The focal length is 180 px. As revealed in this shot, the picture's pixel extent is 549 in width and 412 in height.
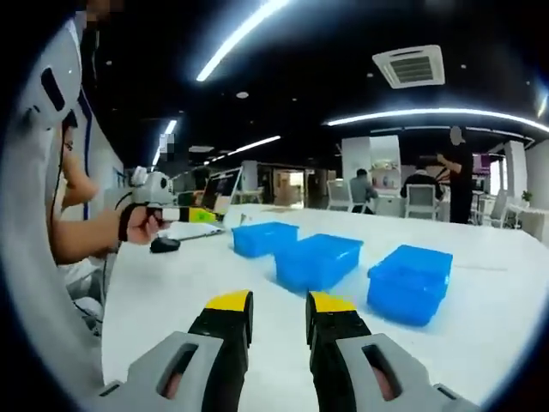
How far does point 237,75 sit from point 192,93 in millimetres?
985

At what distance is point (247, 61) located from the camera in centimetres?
187.0

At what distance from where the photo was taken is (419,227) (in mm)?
610

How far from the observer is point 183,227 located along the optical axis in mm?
726

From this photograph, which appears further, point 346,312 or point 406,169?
point 406,169

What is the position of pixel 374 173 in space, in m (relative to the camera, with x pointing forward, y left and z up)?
(3.559, -2.103, 0.735)

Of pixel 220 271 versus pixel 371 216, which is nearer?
pixel 220 271

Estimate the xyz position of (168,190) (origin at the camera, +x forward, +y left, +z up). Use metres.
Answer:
(0.338, 0.238, 0.037)

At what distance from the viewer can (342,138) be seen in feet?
15.826

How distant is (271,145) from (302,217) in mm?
4168

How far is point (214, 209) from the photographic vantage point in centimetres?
75.9

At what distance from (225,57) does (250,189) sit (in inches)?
133.99

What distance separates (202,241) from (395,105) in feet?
12.513

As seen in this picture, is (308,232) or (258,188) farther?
(258,188)

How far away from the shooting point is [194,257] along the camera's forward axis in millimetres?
414

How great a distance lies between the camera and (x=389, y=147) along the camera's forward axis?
328.4 centimetres

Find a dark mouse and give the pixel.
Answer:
(163, 245)

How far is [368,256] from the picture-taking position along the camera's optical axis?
0.403m
